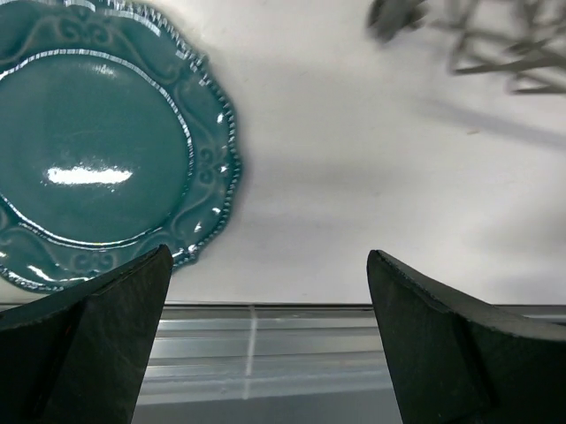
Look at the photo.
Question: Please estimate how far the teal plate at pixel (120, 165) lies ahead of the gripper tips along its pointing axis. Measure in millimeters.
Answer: 101 millimeters

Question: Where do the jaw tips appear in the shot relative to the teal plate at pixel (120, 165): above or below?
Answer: below

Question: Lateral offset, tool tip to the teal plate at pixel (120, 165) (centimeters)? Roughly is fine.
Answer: left: 11 centimeters

